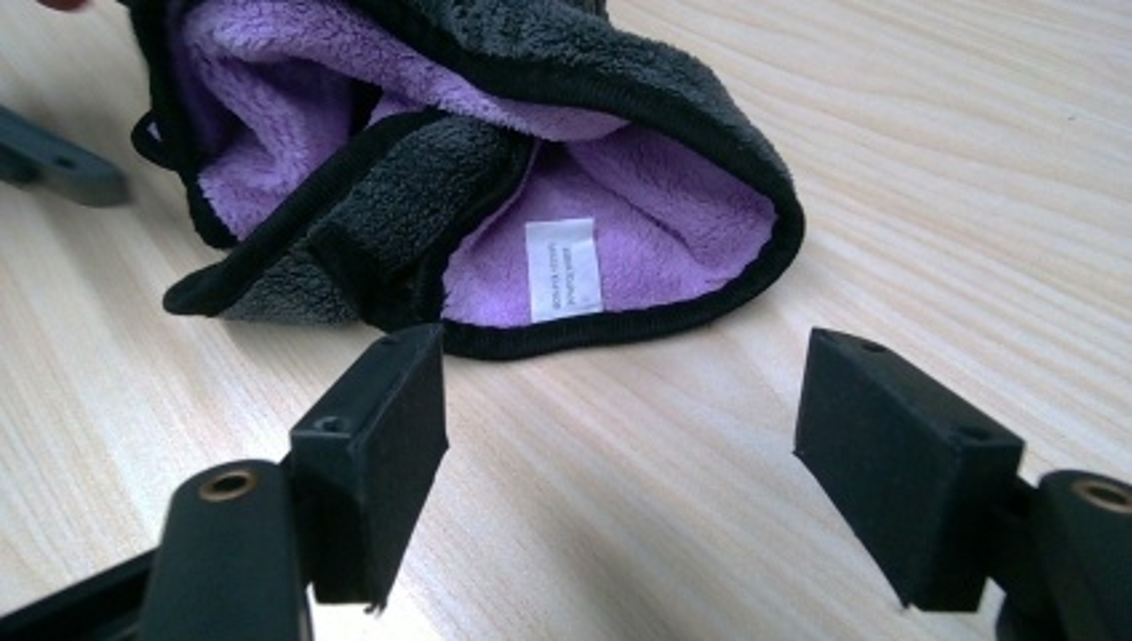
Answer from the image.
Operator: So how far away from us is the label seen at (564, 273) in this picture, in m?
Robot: Depth: 0.166 m.
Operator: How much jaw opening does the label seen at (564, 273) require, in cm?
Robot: Approximately 1.9 cm.
